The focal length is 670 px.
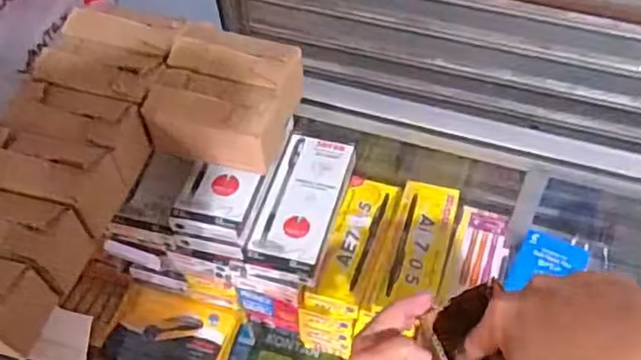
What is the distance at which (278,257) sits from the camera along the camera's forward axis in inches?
23.80

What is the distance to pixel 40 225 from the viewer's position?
19.20 inches

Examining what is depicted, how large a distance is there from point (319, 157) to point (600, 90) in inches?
19.04

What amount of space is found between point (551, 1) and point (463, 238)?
1.264 ft

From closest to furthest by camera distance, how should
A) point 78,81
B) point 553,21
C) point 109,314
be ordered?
point 78,81 → point 109,314 → point 553,21

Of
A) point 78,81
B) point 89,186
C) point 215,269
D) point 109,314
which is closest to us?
point 89,186

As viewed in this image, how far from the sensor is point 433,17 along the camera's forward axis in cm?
97.9

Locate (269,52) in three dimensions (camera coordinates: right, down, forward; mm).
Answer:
(-41, -104, 570)

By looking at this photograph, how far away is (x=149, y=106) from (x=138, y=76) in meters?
0.028

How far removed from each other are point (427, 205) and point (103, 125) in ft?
1.021

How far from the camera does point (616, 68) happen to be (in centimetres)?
89.7

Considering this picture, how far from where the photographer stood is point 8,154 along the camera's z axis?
52.4cm

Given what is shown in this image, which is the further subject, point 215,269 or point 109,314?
point 109,314

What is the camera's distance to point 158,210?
63.7 centimetres

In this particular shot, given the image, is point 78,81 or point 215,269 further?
point 215,269

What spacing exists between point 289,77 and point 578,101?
58.0 cm

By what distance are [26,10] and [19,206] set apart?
0.186 metres

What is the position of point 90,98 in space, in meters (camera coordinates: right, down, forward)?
(-0.182, -0.063, 0.550)

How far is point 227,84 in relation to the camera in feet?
1.803

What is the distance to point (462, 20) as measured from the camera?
3.147ft

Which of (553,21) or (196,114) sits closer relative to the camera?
(196,114)

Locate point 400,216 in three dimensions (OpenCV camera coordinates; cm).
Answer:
(8.2, 3.8, 67.1)

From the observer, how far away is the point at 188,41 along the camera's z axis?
0.580m
